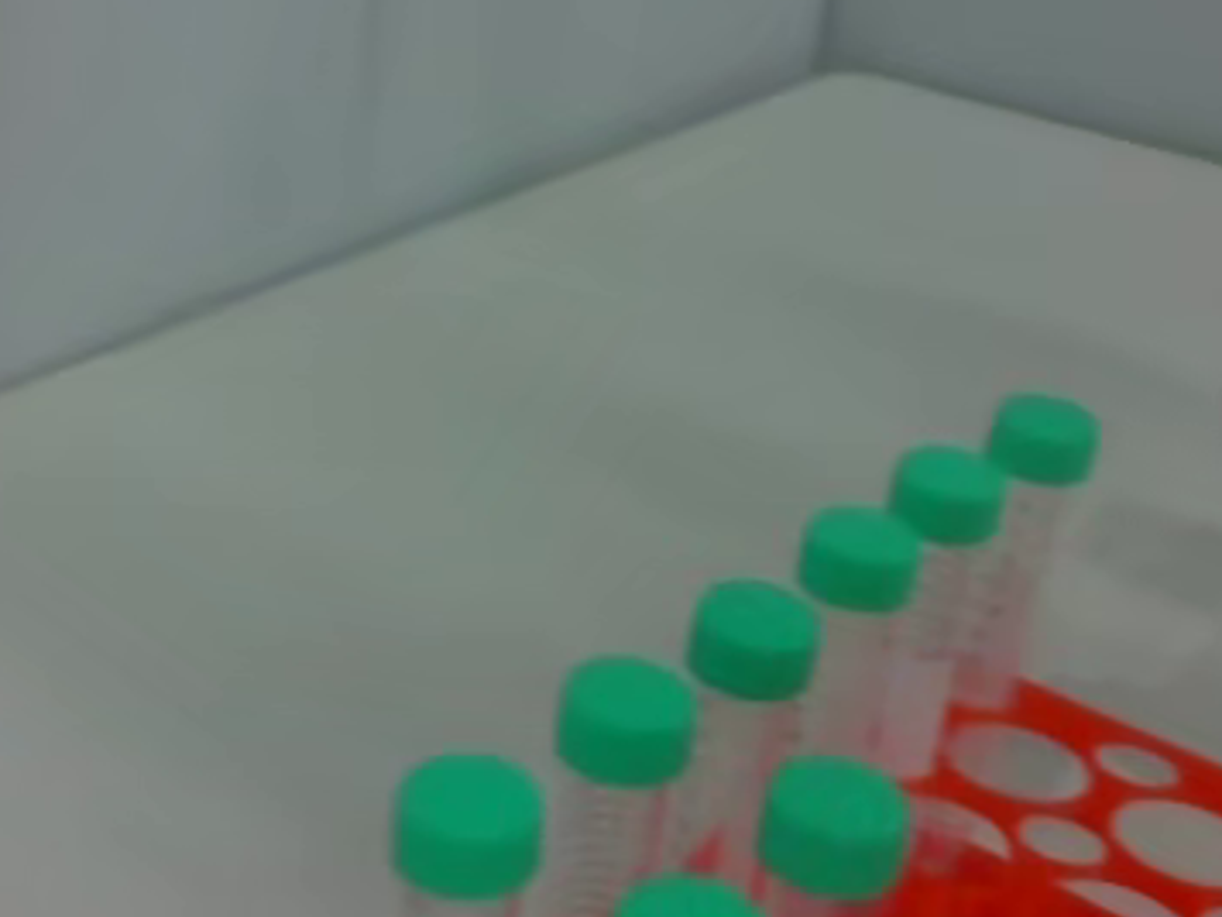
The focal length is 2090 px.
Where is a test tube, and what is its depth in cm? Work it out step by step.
Location: (1041, 444)
Edges: (957, 694), (1060, 399)
Span in pixels = sqrt((1060 - 957)^2 + (694 - 399)^2) = 312 px
True span ≈ 6.6 cm
Distance = focal length * true span / span in pixels = 2090 * 6.6 / 312 = 44.2 cm
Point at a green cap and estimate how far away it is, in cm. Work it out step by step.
Location: (468, 808)
Edges: (396, 829), (540, 829)
Span in pixels = 540 - 396 = 144 px
True span ≈ 2.0 cm
Distance = focal length * true span / span in pixels = 2090 * 2.0 / 144 = 29.0 cm
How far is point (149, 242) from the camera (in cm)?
69.4
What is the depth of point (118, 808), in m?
0.477
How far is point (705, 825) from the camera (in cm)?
35.6
